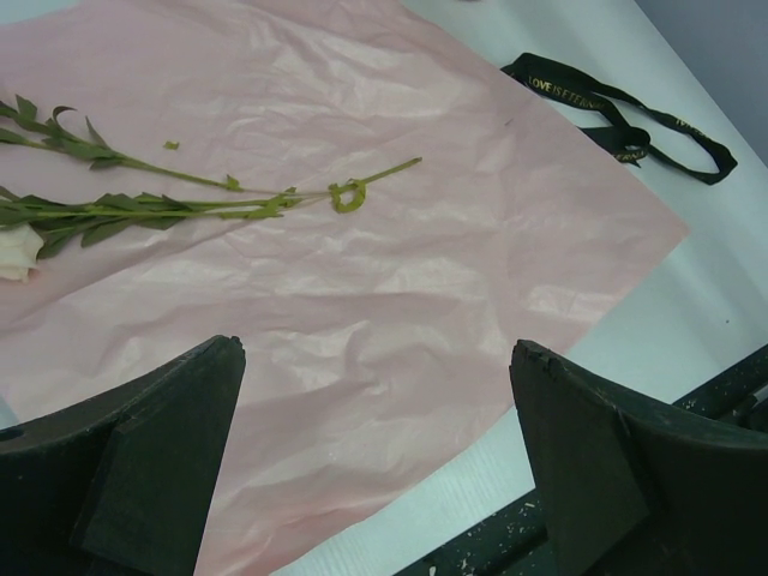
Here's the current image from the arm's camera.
<question>From the wrist camera view, how far is the small cream rose from the fingertips? Tell me briefly.</question>
<answer>Looks like 11.9 inches.</answer>
<question>Measure the gap from the fingertips to the pink paper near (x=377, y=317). Tell me briefly.</question>
<answer>Looks like 9.5 inches.</answer>
